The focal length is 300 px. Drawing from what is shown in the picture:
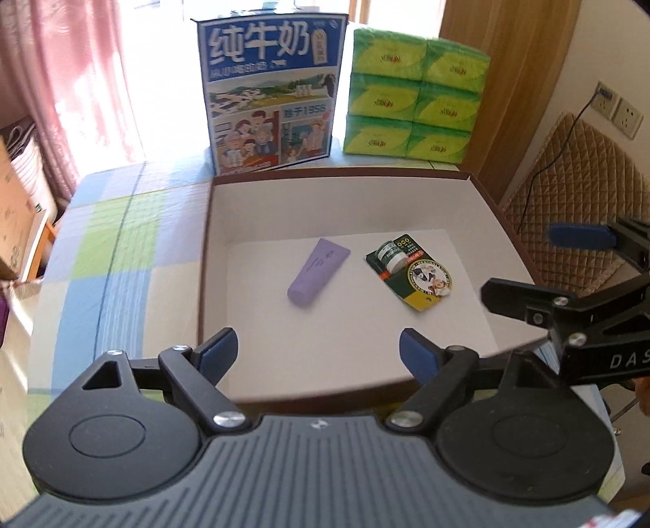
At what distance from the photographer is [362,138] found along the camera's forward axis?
54.2cm

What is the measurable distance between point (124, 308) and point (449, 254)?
0.47 m

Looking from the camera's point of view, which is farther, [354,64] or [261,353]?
[354,64]

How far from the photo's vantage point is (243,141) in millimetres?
446

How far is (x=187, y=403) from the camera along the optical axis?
0.225ft

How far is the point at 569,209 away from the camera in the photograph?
635 millimetres

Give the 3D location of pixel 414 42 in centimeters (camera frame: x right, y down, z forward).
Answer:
(16.2, -36.6, 39.9)

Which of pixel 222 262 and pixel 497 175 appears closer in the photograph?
pixel 222 262

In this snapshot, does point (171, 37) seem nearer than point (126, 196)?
No

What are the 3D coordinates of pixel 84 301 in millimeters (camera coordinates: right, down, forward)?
(-327, 59, 328)

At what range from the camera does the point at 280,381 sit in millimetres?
300

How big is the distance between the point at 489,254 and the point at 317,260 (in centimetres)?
22.7

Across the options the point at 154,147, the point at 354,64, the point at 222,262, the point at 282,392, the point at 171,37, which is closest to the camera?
the point at 282,392

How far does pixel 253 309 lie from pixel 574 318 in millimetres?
321

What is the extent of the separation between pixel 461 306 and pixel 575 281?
597 millimetres

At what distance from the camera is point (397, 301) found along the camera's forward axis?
0.37m

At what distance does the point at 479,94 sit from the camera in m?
0.46

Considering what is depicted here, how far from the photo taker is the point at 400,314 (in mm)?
362

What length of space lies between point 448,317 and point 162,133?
1438 mm

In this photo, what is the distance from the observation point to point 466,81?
1.449 ft

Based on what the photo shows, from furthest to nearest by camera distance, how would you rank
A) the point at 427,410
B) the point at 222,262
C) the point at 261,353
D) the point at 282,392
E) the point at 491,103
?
the point at 491,103
the point at 222,262
the point at 261,353
the point at 282,392
the point at 427,410

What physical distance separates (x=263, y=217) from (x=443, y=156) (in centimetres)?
41.1

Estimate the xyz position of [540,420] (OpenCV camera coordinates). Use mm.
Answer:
(52, 38, 48)
